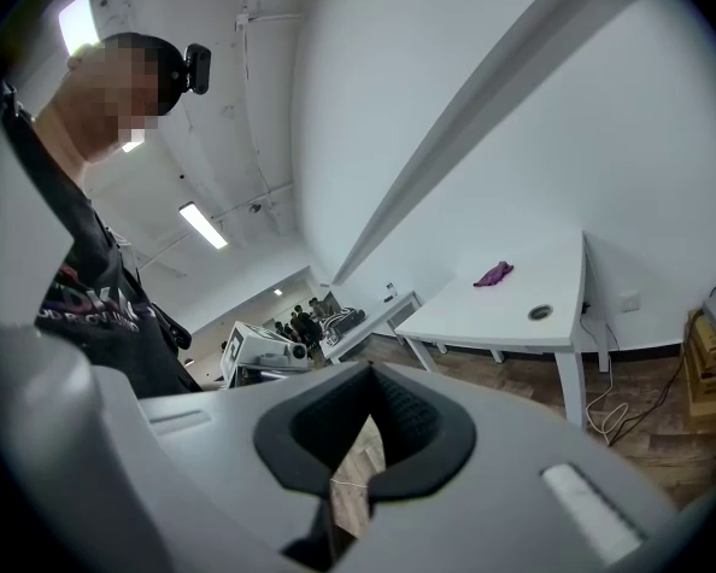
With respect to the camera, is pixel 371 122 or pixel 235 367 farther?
pixel 371 122

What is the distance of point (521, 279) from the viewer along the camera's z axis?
507 mm

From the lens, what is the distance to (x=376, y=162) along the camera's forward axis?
966 mm

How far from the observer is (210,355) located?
12.913 ft

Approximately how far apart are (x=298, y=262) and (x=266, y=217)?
1158 mm

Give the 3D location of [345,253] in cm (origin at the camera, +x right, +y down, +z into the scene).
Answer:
(-16.0, -40.4, 223.0)

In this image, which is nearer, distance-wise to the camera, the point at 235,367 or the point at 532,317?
the point at 235,367

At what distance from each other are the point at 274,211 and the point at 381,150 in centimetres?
275.1

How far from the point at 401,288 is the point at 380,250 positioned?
45.8 cm

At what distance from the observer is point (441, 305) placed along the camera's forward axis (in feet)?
2.743

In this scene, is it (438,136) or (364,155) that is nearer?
(438,136)

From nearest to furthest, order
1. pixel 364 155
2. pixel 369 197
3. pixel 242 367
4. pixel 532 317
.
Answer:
pixel 242 367 → pixel 532 317 → pixel 364 155 → pixel 369 197

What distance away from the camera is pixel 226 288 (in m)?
3.475

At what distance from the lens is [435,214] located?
3.272 feet

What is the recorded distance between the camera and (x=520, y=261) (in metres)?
0.622

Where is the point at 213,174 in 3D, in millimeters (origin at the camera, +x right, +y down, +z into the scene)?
(-1901, -1403, 1782)

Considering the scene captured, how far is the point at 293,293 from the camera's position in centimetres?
475.6

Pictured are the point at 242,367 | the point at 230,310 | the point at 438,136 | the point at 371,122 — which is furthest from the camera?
the point at 230,310

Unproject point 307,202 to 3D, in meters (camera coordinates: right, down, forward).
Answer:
(-0.743, -1.216, 2.449)

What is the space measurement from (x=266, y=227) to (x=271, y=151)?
196.2 cm

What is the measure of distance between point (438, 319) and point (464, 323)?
18.0 centimetres

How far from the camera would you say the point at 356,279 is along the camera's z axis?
2846mm

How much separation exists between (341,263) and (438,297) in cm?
175.4
